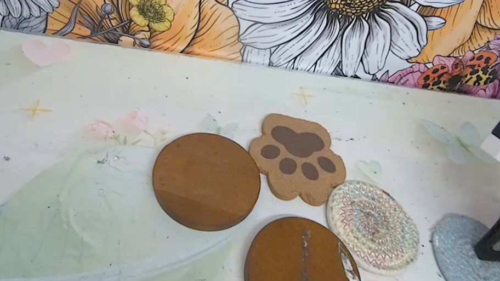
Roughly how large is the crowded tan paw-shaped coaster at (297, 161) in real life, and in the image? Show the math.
Actual size ≈ 12.7 cm
Opposite edges: (274, 114), (321, 204)
Apparent size = √((321 − 274)² + (204 − 114)²) = 102 px
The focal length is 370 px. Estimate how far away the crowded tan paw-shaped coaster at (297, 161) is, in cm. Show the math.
Depth = focal length × actual size / apparent size = 370 × 12.7 / 102 = 46.1 cm
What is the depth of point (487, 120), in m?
0.623
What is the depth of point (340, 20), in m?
0.552
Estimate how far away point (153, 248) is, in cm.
32.3
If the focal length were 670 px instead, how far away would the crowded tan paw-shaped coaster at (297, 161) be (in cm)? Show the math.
Depth = focal length × actual size / apparent size = 670 × 12.7 / 102 = 83.4 cm
